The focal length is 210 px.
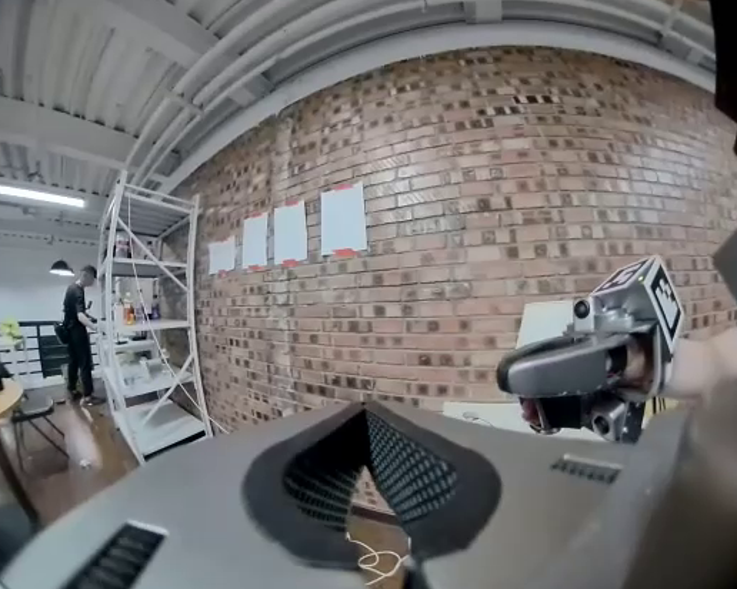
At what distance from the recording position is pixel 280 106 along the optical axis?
3.438 feet

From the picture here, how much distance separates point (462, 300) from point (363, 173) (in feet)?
2.123

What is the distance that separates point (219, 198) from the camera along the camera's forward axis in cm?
122.9

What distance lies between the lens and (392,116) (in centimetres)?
80.0

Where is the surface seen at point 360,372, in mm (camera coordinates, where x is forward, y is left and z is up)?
(842, 30, -319)

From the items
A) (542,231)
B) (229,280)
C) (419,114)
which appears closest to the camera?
(542,231)

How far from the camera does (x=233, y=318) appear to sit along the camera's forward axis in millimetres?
1129

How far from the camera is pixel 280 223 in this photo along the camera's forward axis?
100.0 cm

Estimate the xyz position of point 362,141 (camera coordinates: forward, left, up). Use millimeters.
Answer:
(850, 22, 686)

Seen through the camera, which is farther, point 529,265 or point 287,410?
point 287,410

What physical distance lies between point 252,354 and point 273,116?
4.856 ft

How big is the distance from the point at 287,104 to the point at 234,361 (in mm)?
1625

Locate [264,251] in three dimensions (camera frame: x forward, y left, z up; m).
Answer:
(1.037, 0.536, 0.226)

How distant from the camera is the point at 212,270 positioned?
1.223 metres

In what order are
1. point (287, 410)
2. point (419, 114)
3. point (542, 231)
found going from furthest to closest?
point (287, 410) > point (419, 114) > point (542, 231)

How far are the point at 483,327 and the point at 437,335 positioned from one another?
0.522 ft

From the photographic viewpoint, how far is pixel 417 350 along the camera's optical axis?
0.765m

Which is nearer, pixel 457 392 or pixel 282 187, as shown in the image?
pixel 457 392

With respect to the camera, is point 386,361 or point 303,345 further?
point 303,345

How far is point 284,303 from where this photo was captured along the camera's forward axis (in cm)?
98.5

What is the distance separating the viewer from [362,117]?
2.787 ft

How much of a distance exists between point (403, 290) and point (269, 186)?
927 mm

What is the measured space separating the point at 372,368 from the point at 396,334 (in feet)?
0.567
